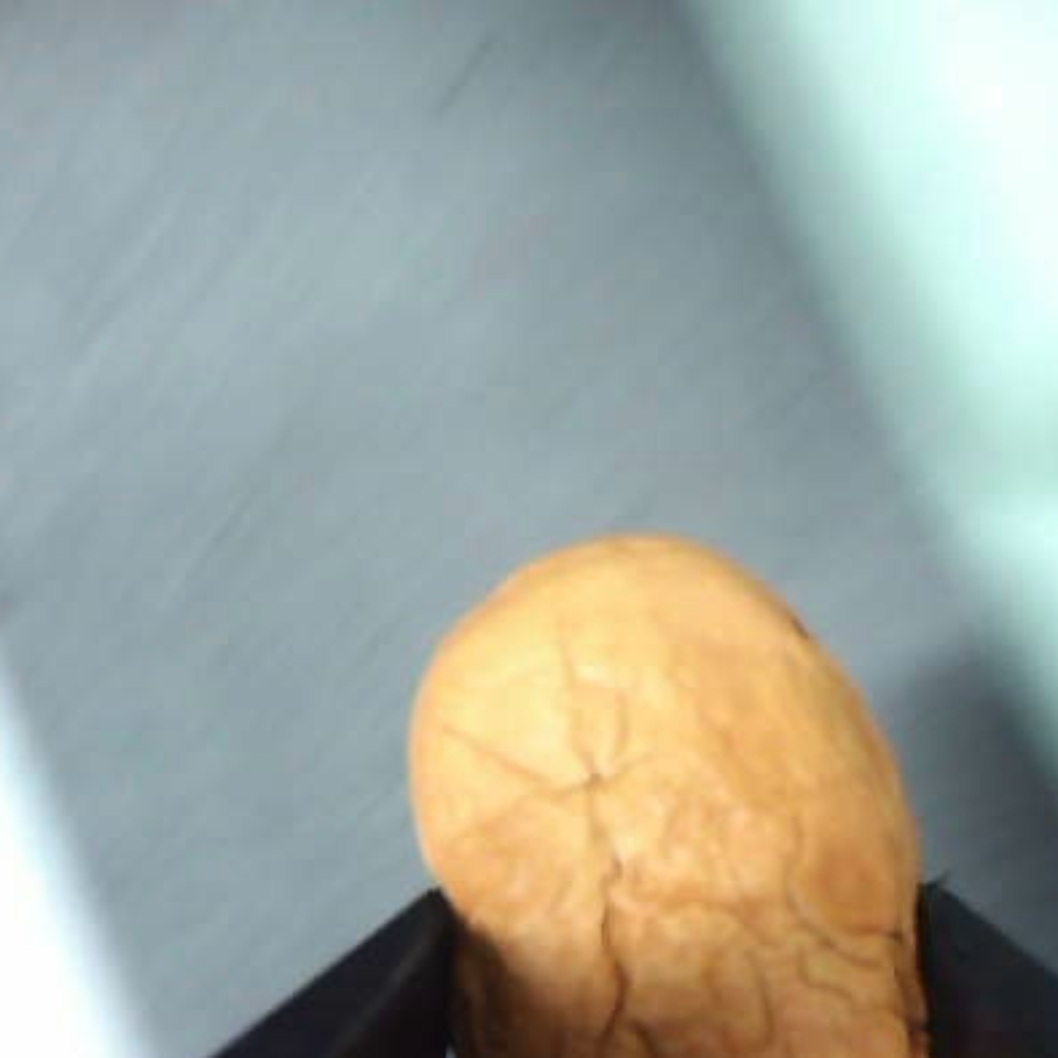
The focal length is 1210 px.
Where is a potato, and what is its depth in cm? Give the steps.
Position in the image: (667, 825)
Edge pixels: (459, 953), (915, 895)
Apparent size = √((915 - 459)² + (953 - 895)²) = 460 px
Real size ≈ 4.3 cm
Distance from the camera = focal length · real size / apparent size = 1210 · 4.3 / 460 = 11.3 cm
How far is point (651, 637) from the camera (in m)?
0.117
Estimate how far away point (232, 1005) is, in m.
0.271
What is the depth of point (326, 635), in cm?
27.8
